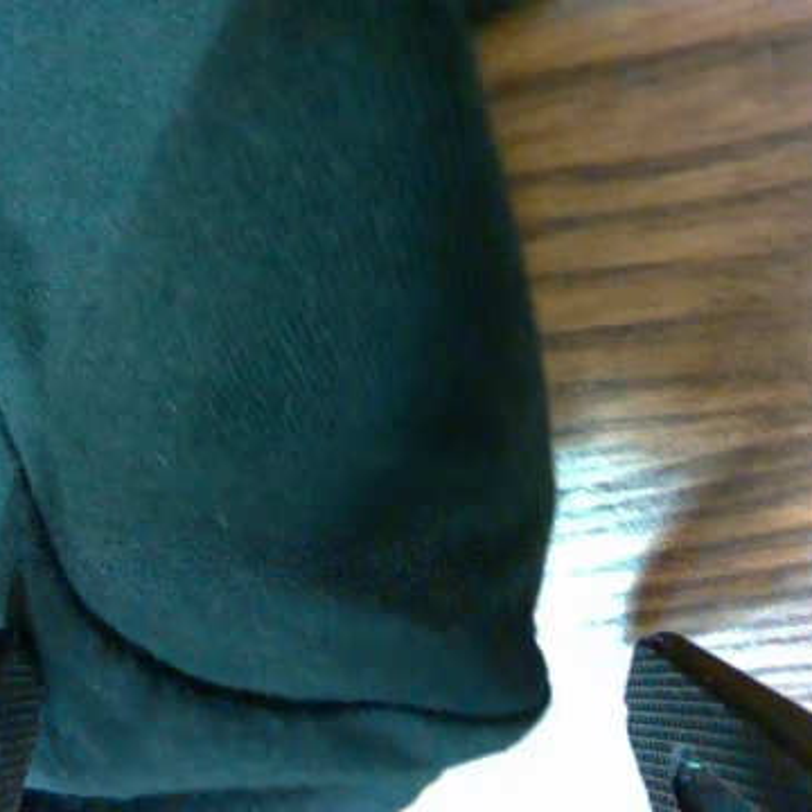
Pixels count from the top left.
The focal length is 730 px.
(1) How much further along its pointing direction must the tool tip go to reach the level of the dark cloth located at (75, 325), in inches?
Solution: 0.4 inches in the pointing direction.
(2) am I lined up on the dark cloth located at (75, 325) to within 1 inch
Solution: No.
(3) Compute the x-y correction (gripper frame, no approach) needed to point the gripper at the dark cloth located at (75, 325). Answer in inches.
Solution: Move the gripper 1.2 inches left and 1.7 inches up.
